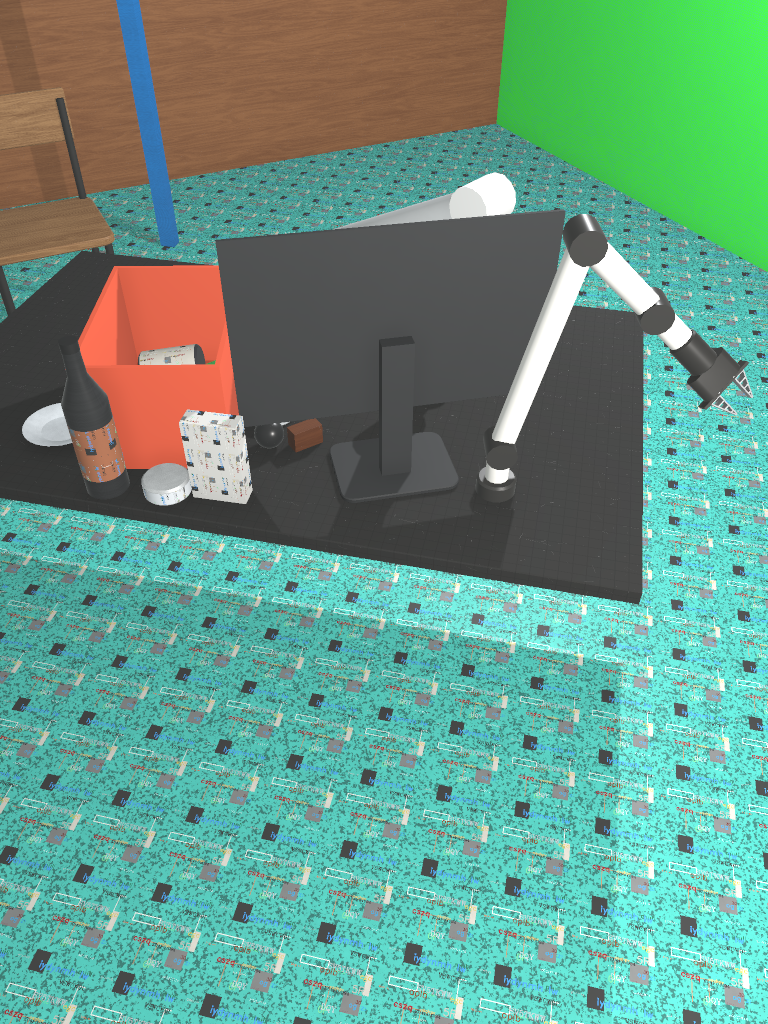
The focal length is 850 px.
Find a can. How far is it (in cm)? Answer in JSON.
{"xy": [166, 484], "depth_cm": 149.2}
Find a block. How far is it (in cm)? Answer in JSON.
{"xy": [305, 434], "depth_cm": 160.3}
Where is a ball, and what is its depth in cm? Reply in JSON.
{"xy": [269, 435], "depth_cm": 158.7}
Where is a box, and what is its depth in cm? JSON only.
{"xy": [216, 456], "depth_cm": 144.3}
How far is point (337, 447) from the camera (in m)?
1.613
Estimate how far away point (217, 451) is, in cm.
143.5
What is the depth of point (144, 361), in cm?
169.8
